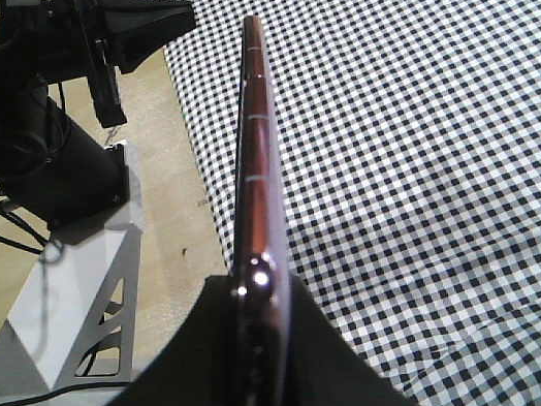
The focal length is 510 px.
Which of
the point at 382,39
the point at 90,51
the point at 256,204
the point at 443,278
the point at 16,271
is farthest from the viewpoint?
the point at 16,271

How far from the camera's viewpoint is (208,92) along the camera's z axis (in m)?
0.954

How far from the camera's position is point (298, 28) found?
3.254ft

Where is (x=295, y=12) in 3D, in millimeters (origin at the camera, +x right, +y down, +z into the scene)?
(51, -380, 1017)

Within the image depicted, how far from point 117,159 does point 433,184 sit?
440 mm

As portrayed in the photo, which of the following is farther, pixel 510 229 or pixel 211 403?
pixel 510 229

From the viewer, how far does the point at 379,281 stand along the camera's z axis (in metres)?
0.691

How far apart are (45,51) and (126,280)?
0.806 ft

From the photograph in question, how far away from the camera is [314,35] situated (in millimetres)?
968

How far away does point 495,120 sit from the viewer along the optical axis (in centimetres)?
76.9

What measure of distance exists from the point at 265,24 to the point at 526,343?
0.717m

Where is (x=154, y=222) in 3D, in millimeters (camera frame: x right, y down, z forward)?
(-349, 59, 1538)

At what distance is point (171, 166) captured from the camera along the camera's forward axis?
162.0 cm

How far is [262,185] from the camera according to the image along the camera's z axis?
0.111 m

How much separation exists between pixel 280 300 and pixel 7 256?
5.678 feet

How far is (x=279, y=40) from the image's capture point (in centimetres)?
98.8

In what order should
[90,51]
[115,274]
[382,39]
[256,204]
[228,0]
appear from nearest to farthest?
[256,204]
[90,51]
[115,274]
[382,39]
[228,0]

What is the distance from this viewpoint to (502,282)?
0.648 meters

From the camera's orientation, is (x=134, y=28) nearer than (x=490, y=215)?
Yes

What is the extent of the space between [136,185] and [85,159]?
73mm

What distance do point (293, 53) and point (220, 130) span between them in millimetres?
213

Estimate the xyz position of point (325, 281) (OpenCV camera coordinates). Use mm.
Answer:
(76, 108, 714)

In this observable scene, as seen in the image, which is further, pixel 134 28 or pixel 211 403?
pixel 134 28
